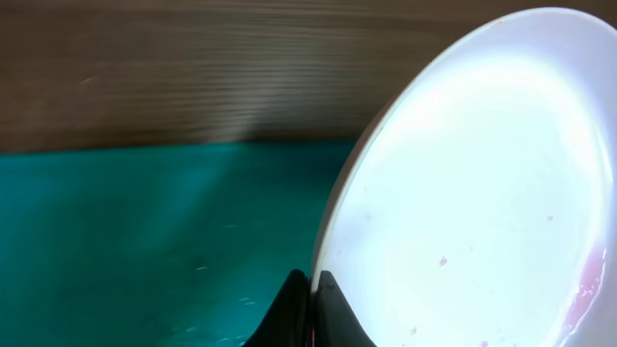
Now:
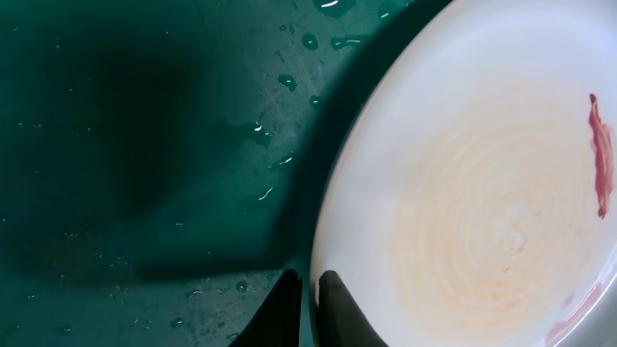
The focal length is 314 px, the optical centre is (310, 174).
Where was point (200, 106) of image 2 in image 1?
[165, 322]
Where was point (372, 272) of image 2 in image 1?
out of view
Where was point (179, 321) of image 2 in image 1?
out of view
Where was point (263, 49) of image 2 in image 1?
[184, 292]
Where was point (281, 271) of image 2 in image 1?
on the gripper
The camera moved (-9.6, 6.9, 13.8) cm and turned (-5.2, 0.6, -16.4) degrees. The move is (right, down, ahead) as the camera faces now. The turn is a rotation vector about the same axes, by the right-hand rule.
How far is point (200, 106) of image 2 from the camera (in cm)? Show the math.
Same point in image 1: (165, 322)
Lens distortion: small
Corrected for the turn = (165, 322) rotated by (5.2, -0.6, 16.4) degrees = (135, 244)
Shift in y = 244 - 106 = 138 px
Pixels from centre = 244 - 174 = 70 px
Depth = (focal length · move down - pixels from centre · move ahead) / shift = (314 · 6.9 - 70 · 13.8) / 138 = (2166.6 - 966) / 138 = 1200.6 / 138 = 8.7 cm
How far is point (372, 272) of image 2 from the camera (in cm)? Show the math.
Same point in image 1: out of view, so can't triangulate
Estimated depth ≈ 10.9 cm
